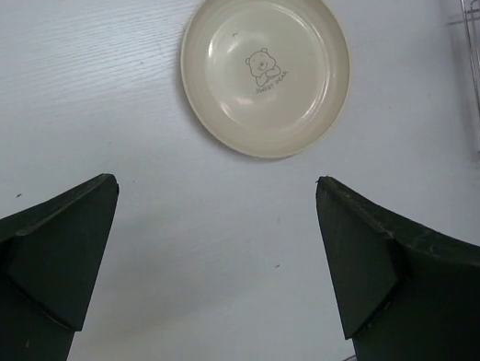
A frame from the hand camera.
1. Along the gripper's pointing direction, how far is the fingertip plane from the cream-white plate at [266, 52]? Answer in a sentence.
I'd say 259mm.
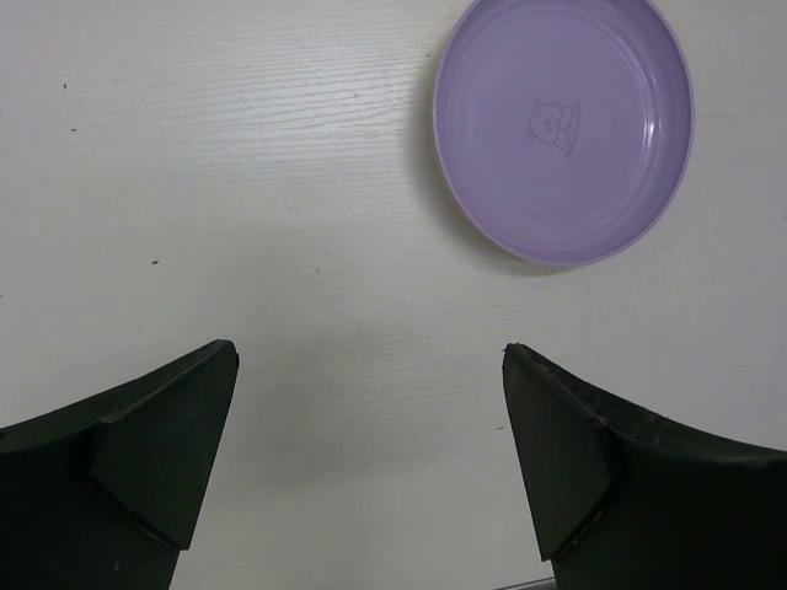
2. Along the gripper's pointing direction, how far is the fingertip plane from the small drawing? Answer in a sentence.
I'd say 243mm.
